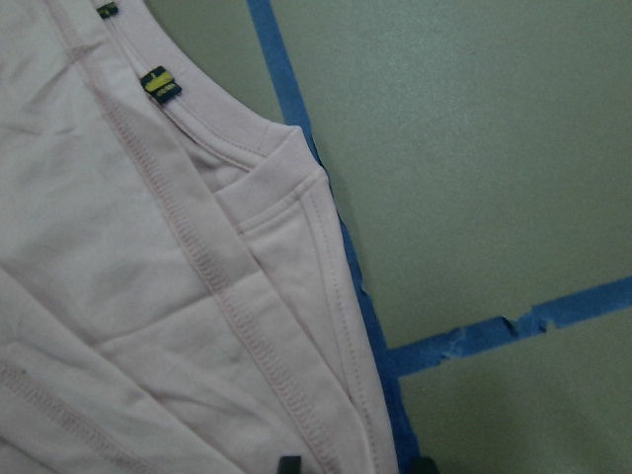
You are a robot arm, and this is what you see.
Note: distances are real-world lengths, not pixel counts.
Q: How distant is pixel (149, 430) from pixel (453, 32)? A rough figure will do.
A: 20 centimeters.
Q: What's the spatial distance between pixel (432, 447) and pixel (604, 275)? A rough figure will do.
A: 9 centimeters.
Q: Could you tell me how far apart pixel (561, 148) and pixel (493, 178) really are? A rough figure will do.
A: 3 centimeters.
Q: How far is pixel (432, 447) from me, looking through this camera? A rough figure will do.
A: 15 centimeters.
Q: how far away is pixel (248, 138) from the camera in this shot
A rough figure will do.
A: 19 centimeters.
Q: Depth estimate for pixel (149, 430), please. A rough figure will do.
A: 16 centimeters.
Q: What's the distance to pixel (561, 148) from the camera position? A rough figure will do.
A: 18 centimeters.
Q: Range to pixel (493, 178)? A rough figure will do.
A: 18 centimeters.
